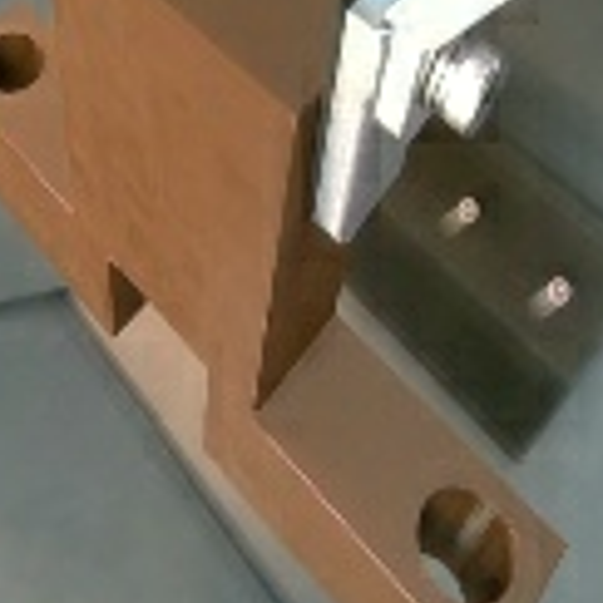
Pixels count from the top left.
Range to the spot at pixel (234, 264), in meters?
I'd estimate 0.143 meters.
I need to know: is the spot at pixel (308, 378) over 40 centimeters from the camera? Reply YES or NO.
NO
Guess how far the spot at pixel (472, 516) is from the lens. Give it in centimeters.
17.3 centimeters or so.
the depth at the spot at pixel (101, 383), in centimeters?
Its depth is about 50.7 centimeters.
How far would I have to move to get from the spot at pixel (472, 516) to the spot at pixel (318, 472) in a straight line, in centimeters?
Somewhere around 3.4 centimeters.
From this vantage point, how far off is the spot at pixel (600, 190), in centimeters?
The depth is 38.1 centimeters.
